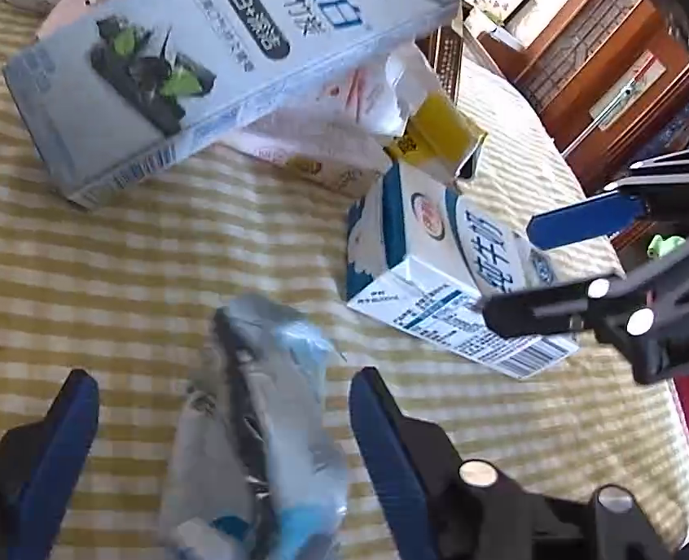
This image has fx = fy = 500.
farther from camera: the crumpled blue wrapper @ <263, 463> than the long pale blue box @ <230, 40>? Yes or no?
No
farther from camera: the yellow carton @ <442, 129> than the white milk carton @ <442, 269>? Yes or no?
Yes
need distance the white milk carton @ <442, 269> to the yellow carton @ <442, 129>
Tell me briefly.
Straight-line distance, the white milk carton @ <442, 269> to the yellow carton @ <442, 129>: 9.3 cm.
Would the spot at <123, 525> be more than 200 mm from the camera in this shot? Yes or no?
No
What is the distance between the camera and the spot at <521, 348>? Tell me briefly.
The spot at <521, 348> has a depth from the camera of 21.2 cm.
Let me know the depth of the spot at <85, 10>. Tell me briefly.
In camera coordinates, the spot at <85, 10> has a depth of 15.2 cm.
